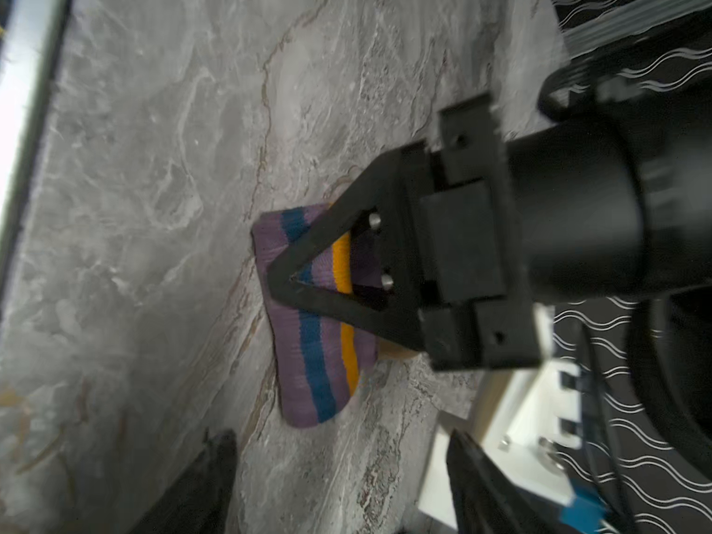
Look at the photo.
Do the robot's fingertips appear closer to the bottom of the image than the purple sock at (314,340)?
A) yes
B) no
A) yes
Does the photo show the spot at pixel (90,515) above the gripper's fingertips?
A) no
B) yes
A) no
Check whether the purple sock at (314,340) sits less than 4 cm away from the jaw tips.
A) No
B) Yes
A) No
